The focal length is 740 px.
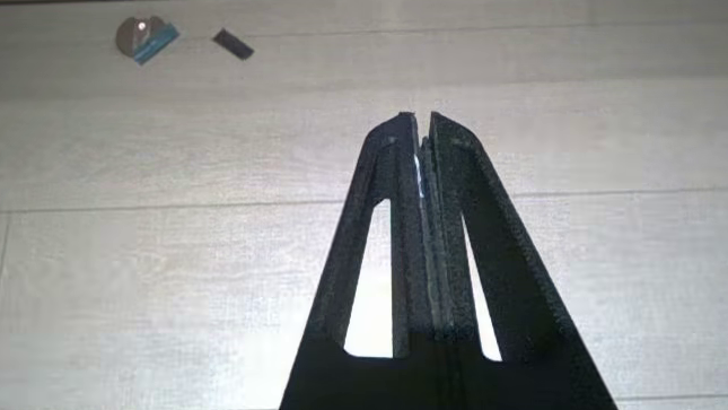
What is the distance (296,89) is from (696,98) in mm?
426

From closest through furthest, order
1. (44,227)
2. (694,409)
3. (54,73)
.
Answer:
1. (694,409)
2. (44,227)
3. (54,73)

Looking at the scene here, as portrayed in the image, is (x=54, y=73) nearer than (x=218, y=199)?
No

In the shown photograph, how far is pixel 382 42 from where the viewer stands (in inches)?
31.55

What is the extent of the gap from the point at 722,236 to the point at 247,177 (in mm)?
475

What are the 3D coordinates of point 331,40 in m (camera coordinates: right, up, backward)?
(-0.037, 0.183, -0.803)

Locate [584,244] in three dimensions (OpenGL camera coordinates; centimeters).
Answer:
(21.5, -3.8, -72.0)

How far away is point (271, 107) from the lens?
77.5cm

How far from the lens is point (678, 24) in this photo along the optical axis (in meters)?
0.81

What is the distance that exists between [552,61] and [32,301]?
1.927 ft

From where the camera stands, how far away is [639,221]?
0.73m

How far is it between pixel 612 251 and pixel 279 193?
1.091ft

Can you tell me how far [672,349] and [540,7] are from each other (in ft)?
1.27

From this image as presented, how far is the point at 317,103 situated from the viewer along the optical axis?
77.7 cm

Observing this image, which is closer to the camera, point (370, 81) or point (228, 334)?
point (228, 334)

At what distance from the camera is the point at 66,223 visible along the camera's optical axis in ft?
2.41

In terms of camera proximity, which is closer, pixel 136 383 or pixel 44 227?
pixel 136 383

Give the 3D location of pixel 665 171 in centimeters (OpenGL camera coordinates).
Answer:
(30.6, 3.5, -74.5)

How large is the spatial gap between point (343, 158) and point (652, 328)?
339 mm

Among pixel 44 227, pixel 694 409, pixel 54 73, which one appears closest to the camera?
pixel 694 409

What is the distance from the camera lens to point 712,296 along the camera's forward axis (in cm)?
70.1

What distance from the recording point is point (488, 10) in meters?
0.81

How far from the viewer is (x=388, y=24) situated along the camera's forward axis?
80.9 centimetres
